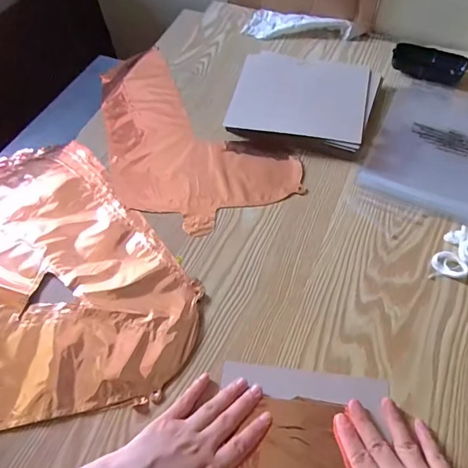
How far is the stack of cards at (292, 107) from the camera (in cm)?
60.3
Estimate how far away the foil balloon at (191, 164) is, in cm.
62.0
